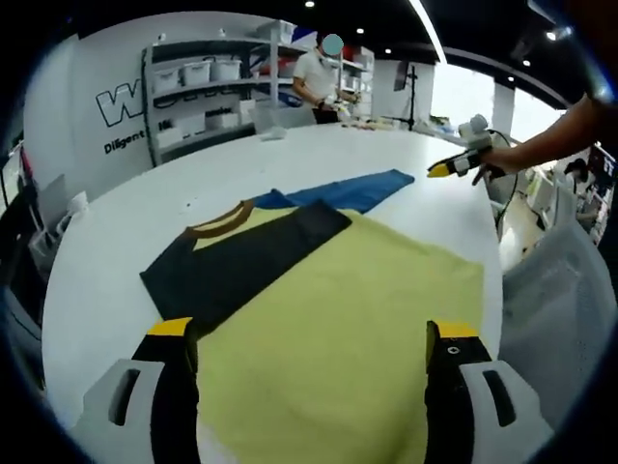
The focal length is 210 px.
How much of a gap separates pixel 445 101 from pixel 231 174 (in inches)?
229.47

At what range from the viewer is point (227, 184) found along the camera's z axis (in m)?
0.479

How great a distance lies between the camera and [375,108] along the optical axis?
15.002 feet

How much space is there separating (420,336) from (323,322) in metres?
0.105

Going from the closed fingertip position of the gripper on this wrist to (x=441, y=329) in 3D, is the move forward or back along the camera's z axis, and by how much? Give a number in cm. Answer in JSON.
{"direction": "back", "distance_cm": 4.0}

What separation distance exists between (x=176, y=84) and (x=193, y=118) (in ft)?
1.677

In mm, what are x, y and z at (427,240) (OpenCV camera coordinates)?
(189, 15, 301)

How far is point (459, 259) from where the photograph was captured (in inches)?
10.22

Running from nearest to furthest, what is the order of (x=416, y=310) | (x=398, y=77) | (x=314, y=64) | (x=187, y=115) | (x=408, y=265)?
(x=416, y=310) → (x=408, y=265) → (x=314, y=64) → (x=398, y=77) → (x=187, y=115)

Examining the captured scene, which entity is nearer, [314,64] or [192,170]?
[192,170]

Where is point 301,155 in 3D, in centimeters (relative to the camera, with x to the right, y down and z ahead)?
(-3.8, -26.1, 67.4)

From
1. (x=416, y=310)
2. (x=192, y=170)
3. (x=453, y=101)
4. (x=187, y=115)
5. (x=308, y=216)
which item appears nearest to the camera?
(x=416, y=310)

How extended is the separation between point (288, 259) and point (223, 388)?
17.3cm

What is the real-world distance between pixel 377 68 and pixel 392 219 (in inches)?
237.83

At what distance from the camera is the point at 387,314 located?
7.74 inches

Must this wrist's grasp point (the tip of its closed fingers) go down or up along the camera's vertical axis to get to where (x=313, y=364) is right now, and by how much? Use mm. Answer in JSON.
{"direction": "down", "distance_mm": 68}

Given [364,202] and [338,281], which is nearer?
[338,281]

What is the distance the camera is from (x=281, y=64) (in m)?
2.409

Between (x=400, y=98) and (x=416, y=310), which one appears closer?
(x=416, y=310)

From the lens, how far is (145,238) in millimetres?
294

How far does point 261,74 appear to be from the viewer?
7.130ft

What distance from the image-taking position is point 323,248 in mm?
281

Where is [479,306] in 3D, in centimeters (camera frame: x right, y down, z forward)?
(21.5, 9.8, 18.6)

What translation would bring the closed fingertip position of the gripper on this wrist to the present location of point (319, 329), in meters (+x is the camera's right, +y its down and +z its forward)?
(0.009, 0.045, 0.060)

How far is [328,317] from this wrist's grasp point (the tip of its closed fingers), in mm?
83

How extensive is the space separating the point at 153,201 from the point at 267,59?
9.924 feet

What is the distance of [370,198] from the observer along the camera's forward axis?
1.337ft
